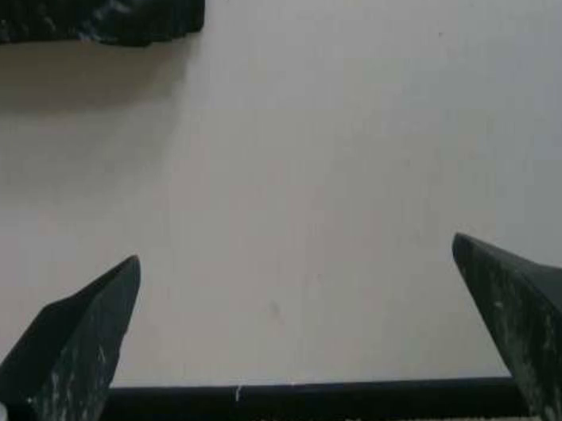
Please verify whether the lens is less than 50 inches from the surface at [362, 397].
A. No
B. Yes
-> B
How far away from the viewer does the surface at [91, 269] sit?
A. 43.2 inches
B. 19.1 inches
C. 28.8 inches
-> B
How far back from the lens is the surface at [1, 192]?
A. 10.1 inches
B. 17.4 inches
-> B
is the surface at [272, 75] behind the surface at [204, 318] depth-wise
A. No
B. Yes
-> A
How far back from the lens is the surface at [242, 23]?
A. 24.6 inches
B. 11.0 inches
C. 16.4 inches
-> C
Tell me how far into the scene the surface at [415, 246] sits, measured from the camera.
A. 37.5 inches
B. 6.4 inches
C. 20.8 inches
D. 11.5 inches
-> C
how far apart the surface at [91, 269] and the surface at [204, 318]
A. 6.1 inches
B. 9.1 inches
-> A
